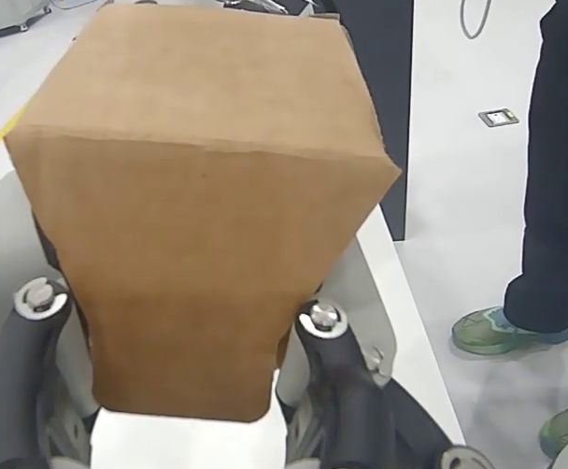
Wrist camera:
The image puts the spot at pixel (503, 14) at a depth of 2.84m.
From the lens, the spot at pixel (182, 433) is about 0.45m away.
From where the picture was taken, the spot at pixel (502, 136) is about 1.93m away.
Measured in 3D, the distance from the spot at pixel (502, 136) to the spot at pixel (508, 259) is 0.68m.
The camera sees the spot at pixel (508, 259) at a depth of 1.47m.
